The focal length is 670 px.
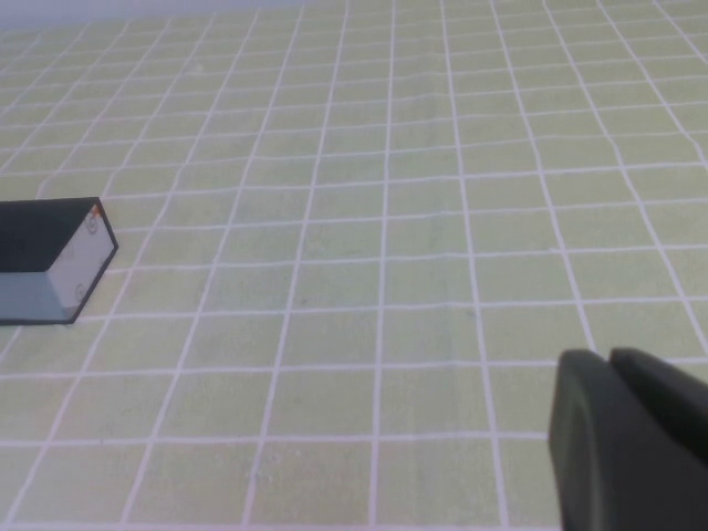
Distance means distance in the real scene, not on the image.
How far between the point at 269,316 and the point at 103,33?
0.538 metres

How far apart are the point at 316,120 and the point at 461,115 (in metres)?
0.113

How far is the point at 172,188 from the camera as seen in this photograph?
0.475 m

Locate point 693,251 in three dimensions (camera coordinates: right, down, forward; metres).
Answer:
(0.185, -0.015, 0.366)

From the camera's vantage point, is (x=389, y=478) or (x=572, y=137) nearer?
(x=389, y=478)

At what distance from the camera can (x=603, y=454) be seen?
82 mm

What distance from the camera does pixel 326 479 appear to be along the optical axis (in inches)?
11.00

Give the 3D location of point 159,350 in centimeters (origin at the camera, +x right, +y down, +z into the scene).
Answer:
(-10.0, 3.6, 35.0)

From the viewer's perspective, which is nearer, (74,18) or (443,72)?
(443,72)

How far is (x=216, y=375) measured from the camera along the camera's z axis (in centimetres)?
33.2

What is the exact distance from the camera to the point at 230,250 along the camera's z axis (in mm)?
411

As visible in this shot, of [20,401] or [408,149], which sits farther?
[408,149]

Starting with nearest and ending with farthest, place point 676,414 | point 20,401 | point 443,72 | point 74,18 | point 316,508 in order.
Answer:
point 676,414
point 316,508
point 20,401
point 443,72
point 74,18

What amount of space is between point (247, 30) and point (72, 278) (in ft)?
1.388

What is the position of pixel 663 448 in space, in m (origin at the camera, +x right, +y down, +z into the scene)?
(0.038, 0.021, 0.083)

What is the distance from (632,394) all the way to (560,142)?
400 mm

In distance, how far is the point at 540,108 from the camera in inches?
19.88

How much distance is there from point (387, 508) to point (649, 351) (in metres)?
0.146

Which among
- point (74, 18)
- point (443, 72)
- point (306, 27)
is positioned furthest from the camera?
point (74, 18)

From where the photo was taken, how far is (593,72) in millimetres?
539

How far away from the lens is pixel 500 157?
1.510ft

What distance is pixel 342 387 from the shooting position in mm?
317

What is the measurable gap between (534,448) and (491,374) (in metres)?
0.044
